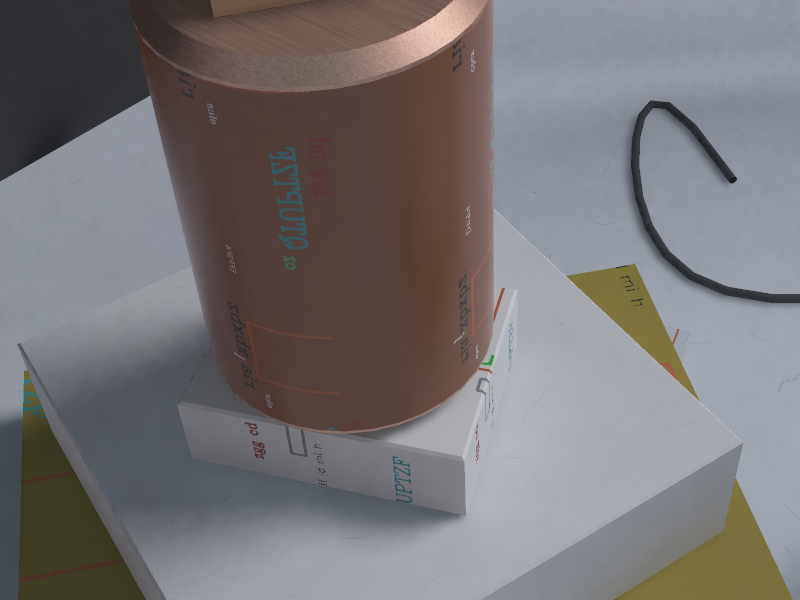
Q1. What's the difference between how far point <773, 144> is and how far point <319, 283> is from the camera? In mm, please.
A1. 248

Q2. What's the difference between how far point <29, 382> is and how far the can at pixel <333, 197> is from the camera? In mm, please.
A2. 166

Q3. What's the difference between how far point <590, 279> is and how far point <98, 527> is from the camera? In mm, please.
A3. 61

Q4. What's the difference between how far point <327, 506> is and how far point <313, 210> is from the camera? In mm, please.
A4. 71

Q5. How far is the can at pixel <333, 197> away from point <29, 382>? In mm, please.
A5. 204

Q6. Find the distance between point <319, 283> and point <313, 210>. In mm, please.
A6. 21

